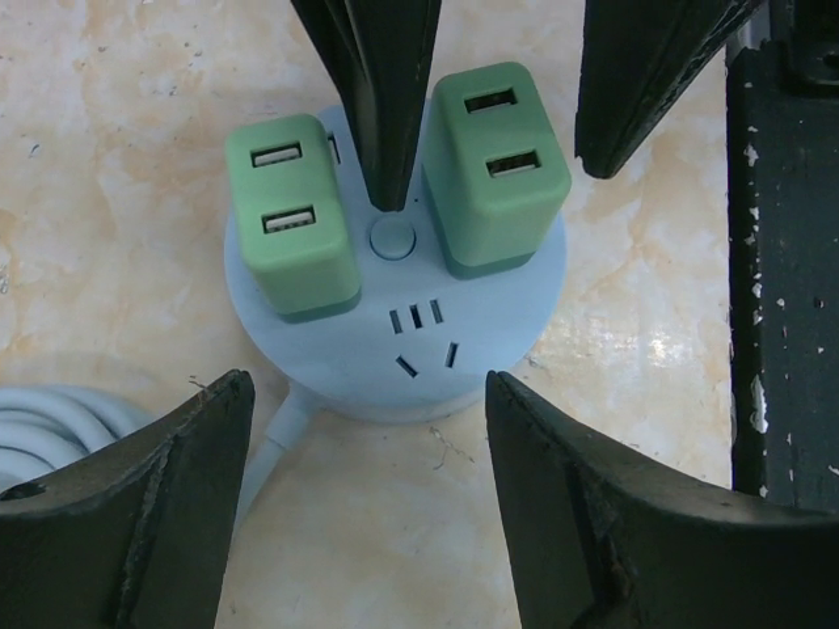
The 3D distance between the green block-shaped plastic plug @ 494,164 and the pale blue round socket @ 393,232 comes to forty-nine millimetres.
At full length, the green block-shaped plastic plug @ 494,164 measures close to fifty-four millimetres.
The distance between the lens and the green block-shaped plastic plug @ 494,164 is one hundred thirty-four millimetres.
